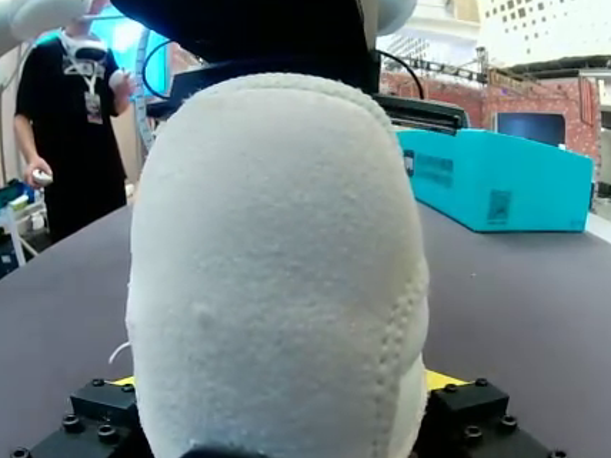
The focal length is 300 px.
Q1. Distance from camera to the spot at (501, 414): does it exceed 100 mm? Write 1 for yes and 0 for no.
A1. 0

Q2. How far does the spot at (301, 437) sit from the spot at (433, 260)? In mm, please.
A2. 279 mm.

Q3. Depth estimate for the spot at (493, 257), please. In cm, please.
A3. 28.8 cm.

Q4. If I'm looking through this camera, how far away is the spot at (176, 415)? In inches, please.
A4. 1.6 in.

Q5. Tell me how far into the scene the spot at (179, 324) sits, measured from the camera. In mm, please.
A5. 44 mm.

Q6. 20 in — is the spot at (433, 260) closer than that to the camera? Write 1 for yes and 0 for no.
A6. 1

